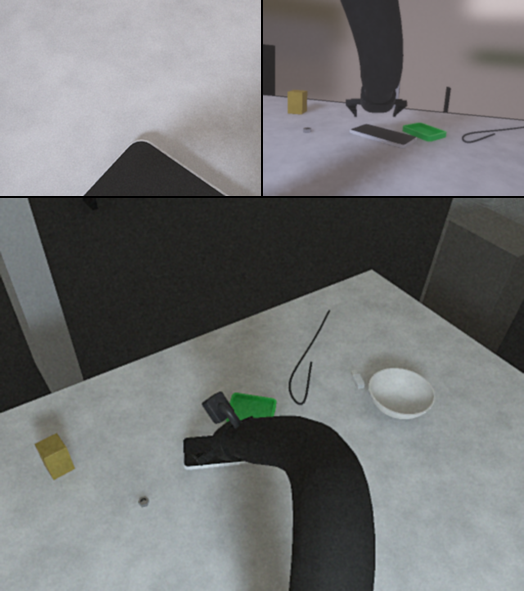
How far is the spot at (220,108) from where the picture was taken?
8.0 in.
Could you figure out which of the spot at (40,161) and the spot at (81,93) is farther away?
The spot at (81,93).
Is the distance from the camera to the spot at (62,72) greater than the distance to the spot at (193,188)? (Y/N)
Y.
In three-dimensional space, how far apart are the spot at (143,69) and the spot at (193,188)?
3.6 in.
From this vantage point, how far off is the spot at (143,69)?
8.8 in.
